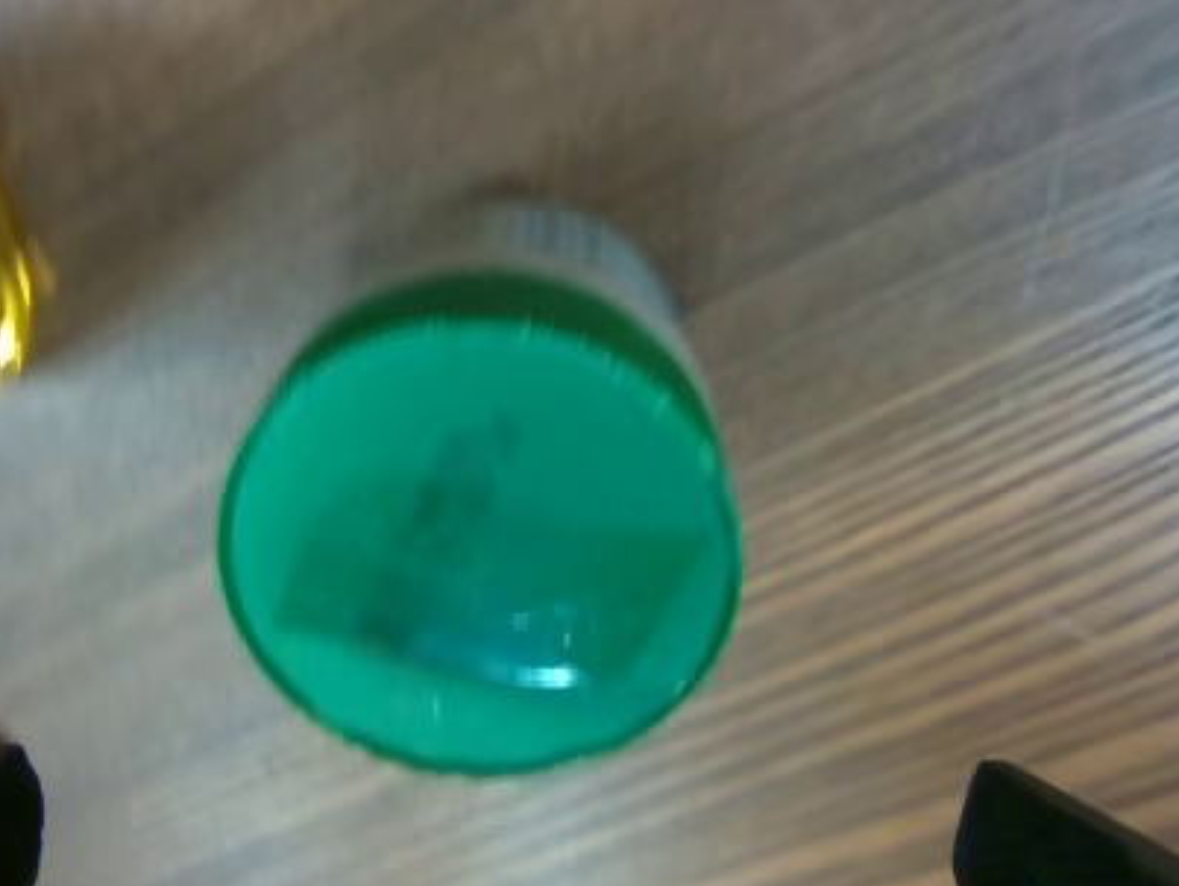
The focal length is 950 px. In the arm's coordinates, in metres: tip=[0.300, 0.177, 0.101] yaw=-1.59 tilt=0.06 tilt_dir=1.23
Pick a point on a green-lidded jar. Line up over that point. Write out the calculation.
Green-lidded jar: at (485, 535)
Spot straight below the gripper: (510, 645)
Gap right in the image: about -0.002 m
Gap up in the image: about 0.015 m
Image right, in the arm's axes = (cos(yaw), sin(yaw)) = (cos(-1.59), sin(-1.59)) = (-0.019, -1.000)
Image up, in the arm's axes = (-sin(yaw), cos(yaw)) = (1.000, -0.019)
Move = gap right * image right + gap up * image up = -0.002 * (-0.019, -1.000) + 0.015 * (1.000, -0.019) = (0.015, 0.002) m
Target = tip + move = (0.300, 0.177) + (0.015, 0.002) = (0.315, 0.179) m
Length of the move = sqrt(0.015^2 + 0.002^2) = 0.015 m
Lined up before moving (within 0.02 m)? 0.015 < 0.02, so yes
